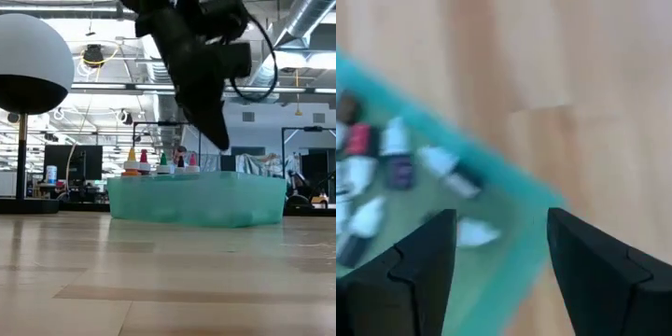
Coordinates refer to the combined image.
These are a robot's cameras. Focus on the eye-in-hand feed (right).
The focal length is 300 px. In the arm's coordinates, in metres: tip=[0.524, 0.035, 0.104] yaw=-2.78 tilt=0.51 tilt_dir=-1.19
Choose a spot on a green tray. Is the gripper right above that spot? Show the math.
Green tray: pixel (523, 250)
Spot straight below the gripper: (493, 222)
Offset right in the image ≈ 0.021 m
Offset up in the image ≈ -0.020 m
Image right, in the arm's axes = (cos(yaw), sin(yaw)) = (cos(-2.78), sin(-2.78)) = (-0.935, -0.354)
Image up, in the arm's axes = (-sin(yaw), cos(yaw)) = (0.354, -0.935)
Move = offset right × image right + offset up × image up = 0.021 × (-0.935, -0.354) + (-0.020) × (0.354, -0.935) = (-0.027, 0.011) m
Target = tip + move = (0.524, 0.035) + (-0.027, 0.011) = (0.497, 0.046) m
Distance to move = √((-0.027)² + 0.011²) = 0.029 m
Lined up (within 0.02 m)? 0.029 ≥ 0.02, so no
